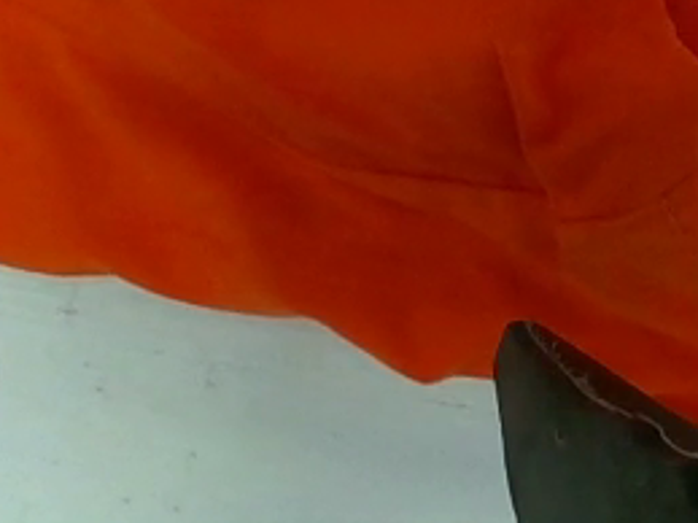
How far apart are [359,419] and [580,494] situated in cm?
13.5

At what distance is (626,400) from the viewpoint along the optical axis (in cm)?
11.4

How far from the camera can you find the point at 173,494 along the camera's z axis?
0.267 meters

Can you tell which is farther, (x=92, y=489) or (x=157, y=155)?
(x=92, y=489)

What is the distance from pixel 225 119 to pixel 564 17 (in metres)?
0.079

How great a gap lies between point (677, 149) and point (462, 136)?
0.039m

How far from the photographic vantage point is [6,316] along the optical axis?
0.867 ft

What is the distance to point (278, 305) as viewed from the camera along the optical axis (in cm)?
23.4

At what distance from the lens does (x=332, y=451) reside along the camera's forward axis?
0.251 metres

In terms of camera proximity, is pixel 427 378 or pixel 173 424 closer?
pixel 427 378

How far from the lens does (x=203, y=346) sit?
0.251 meters

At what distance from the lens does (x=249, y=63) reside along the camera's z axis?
0.206 meters

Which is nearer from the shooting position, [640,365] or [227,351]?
[640,365]

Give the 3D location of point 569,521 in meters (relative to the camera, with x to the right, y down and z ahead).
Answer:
(0.024, 0.028, 0.117)

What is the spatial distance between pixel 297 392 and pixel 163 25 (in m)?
0.090

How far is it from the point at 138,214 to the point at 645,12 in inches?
4.71

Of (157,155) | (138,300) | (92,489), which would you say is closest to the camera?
(157,155)

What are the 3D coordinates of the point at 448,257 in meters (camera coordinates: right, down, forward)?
(0.020, -0.001, 0.222)

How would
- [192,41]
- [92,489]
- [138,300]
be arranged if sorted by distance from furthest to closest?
[92,489], [138,300], [192,41]

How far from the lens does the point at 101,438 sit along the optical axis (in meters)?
0.268

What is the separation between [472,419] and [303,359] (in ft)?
0.133

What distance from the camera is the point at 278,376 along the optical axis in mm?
248

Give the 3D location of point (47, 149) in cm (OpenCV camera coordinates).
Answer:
(-6.9, -2.6, 23.7)
